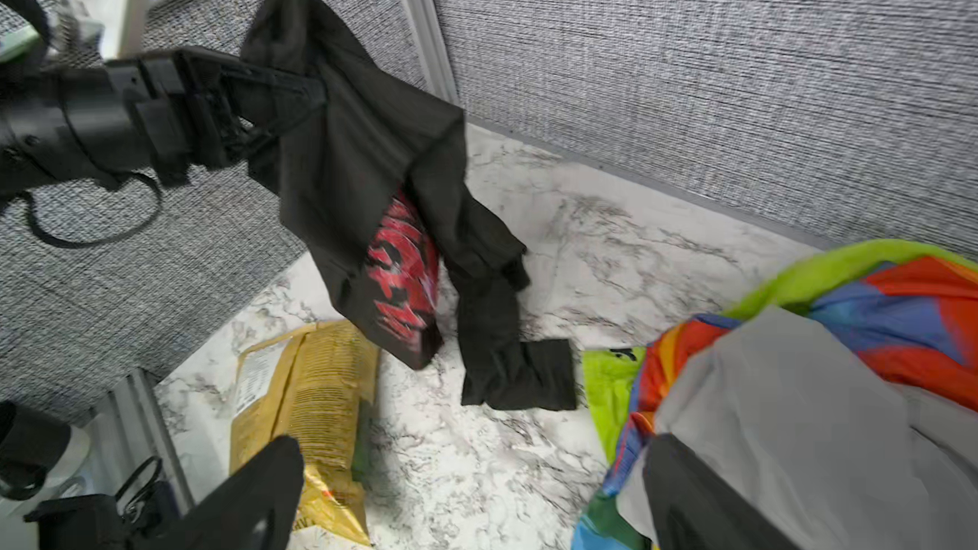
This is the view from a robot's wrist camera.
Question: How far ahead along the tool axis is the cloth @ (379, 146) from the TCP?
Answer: 20.3 cm

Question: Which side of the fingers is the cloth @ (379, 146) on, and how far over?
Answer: left: 6.3 cm

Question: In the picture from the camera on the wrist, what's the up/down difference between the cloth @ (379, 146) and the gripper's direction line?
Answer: up: 2.6 cm

